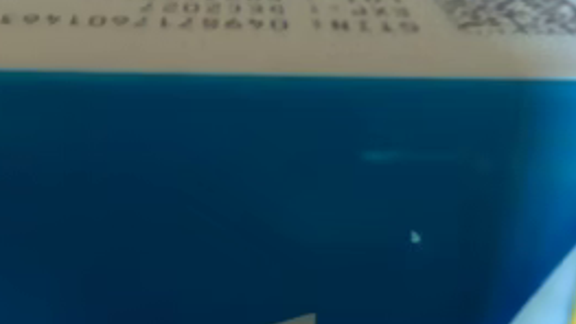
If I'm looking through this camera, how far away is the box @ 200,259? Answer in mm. 54 mm
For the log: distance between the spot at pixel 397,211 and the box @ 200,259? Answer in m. 0.015 m
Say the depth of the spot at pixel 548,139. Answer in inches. 2.1 in
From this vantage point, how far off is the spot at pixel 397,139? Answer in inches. 2.0 in
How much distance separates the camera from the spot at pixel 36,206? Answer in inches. 2.0 in
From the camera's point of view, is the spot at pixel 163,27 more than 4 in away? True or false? False
